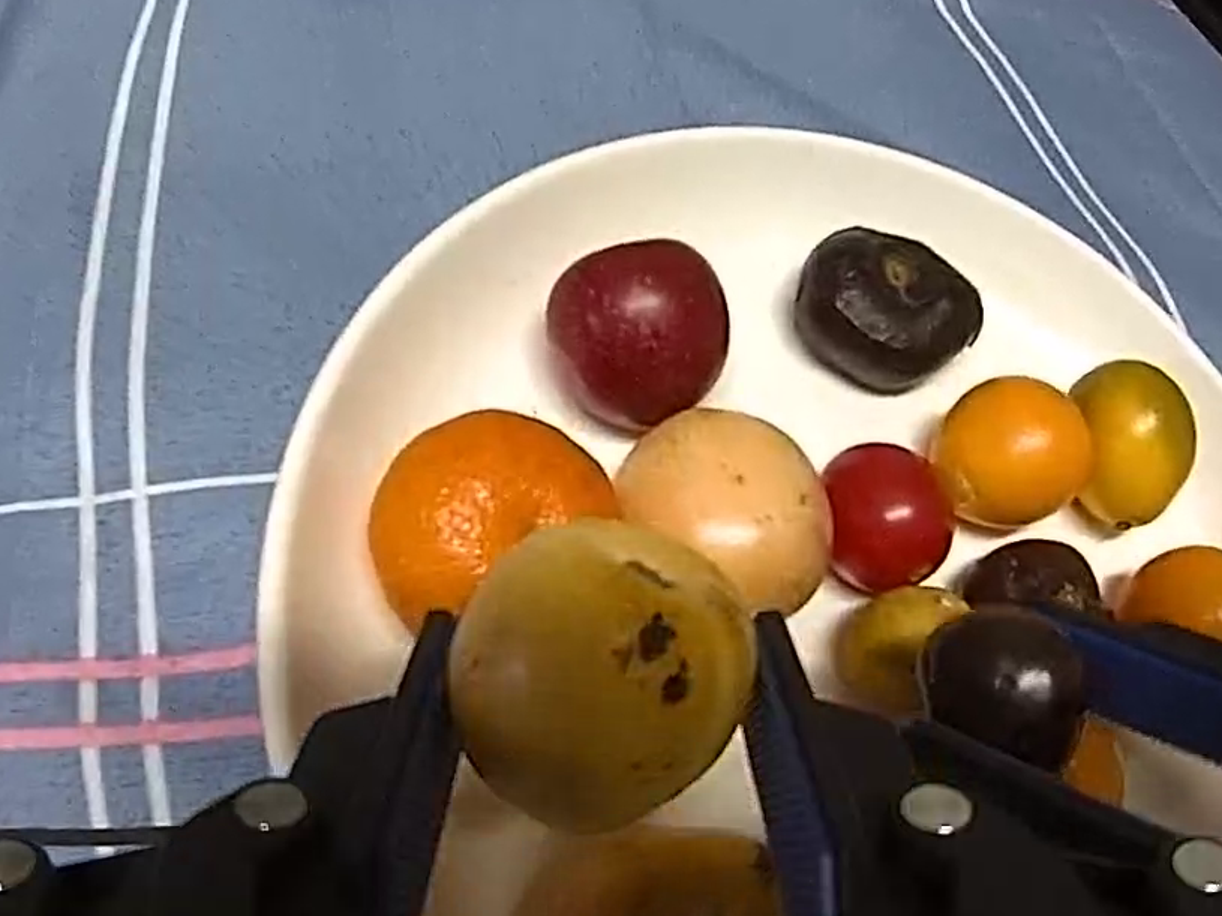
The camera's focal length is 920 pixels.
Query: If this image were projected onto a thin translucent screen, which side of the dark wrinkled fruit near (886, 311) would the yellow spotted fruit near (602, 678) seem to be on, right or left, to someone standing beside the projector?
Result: Left
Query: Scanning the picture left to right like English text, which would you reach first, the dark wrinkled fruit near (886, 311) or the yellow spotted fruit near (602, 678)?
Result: The yellow spotted fruit
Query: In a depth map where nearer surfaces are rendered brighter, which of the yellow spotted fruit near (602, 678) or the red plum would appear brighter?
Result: The yellow spotted fruit
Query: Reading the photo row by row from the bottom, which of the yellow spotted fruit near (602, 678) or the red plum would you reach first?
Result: The yellow spotted fruit
